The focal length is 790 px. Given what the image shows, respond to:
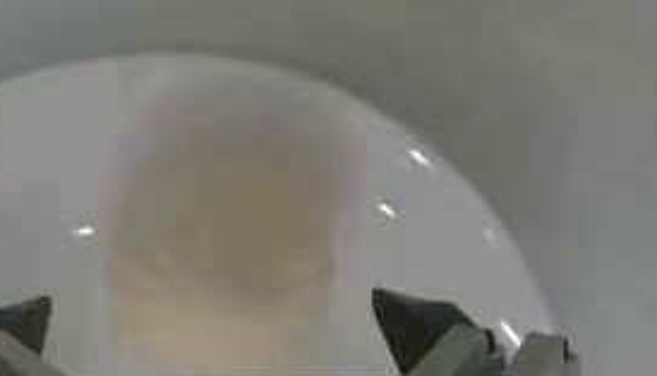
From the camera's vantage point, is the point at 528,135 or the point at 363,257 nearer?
the point at 363,257

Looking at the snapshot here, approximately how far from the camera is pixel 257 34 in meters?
0.296

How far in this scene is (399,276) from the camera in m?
0.313

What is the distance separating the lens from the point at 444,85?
0.327 meters

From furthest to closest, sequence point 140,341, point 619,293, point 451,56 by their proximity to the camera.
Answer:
1. point 619,293
2. point 451,56
3. point 140,341

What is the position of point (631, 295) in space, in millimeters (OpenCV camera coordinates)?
(127, 45, 370)

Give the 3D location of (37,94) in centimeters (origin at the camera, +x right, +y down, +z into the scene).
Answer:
(-9.3, -3.0, 24.1)

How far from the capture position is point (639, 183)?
366 mm

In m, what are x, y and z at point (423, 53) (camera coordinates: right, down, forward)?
(0.036, -0.054, 0.323)

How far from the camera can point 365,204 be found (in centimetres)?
30.1

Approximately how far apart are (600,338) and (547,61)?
0.396ft

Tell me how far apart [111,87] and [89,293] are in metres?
0.076

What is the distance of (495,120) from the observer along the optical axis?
33.8cm

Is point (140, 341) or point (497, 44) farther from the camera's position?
point (497, 44)

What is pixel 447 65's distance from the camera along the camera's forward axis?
0.327 metres

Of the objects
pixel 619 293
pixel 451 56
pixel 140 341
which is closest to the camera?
pixel 140 341

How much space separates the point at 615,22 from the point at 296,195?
162 millimetres

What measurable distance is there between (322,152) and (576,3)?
0.135 m

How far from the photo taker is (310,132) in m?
0.284

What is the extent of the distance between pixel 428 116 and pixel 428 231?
48 millimetres

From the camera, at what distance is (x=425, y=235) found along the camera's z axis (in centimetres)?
30.8

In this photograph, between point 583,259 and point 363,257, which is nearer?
point 363,257

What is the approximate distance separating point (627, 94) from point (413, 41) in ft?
0.332
